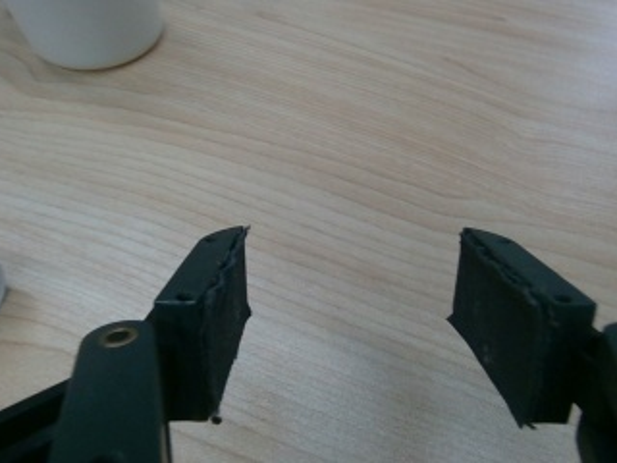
What depth does the camera see the point at (482, 217) at? A rough figure will do.
167mm
From the camera's point of view, is the point at (473, 211) more than 300mm away?
no
I'd like the distance from the camera to the point at (126, 136). A rough figure will do.
193mm
Which one is deeper in the image, the point at (253, 274) or the point at (74, 161)?
the point at (74, 161)
Distance of the point at (513, 209) from the lens? A rough figure will do.
170mm
Estimate the distance between the camera and the point at (429, 282). A rough figure will do.
150mm
Kindly provide the distance between the point at (482, 217) and the point at (429, 282). A rough figure will do.
40mm
Estimate the true distance between the point at (253, 274) and the point at (473, 211). A rough figure will do.
92mm
